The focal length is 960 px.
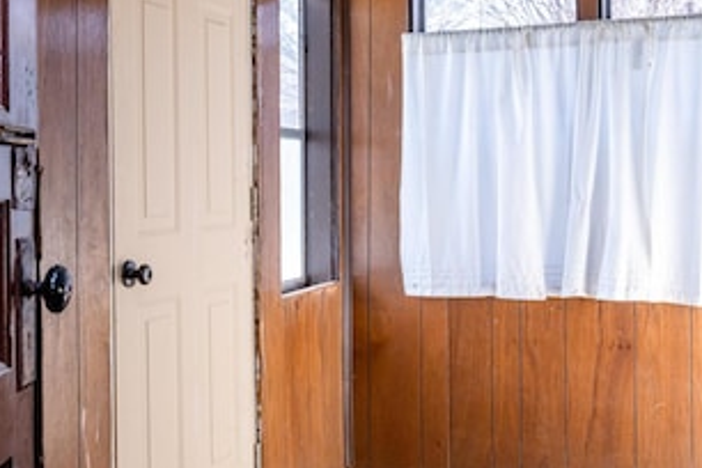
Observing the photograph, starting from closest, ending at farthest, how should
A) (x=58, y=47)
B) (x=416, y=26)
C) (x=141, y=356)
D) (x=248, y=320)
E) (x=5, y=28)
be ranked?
(x=5, y=28), (x=58, y=47), (x=141, y=356), (x=248, y=320), (x=416, y=26)

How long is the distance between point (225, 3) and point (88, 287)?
109 centimetres

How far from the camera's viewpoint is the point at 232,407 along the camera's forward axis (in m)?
3.06

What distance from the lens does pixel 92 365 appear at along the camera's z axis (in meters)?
2.34

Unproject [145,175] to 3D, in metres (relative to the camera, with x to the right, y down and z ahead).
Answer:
(-0.55, -0.16, 2.57)

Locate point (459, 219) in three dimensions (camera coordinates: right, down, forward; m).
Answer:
(0.41, -0.06, 3.71)

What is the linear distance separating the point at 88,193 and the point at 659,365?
7.29ft

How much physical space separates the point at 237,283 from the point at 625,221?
1406mm

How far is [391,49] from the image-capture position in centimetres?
382

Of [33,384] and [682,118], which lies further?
[682,118]

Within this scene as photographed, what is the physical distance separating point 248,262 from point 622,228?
1345mm

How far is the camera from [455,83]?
366cm

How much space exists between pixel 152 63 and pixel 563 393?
6.62 ft

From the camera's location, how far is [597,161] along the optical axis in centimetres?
351

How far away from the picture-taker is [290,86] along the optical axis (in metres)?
3.66

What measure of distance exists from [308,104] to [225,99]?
88 centimetres

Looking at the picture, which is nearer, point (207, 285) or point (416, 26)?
point (207, 285)

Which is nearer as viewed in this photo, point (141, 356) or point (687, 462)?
point (141, 356)

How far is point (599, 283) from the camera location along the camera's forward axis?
354 centimetres

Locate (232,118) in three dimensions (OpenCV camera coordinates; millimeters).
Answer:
(-373, -366, 3004)

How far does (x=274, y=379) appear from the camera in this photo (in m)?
3.32

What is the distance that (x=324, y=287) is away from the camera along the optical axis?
3.72 m

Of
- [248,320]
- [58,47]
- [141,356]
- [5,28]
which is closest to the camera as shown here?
[5,28]
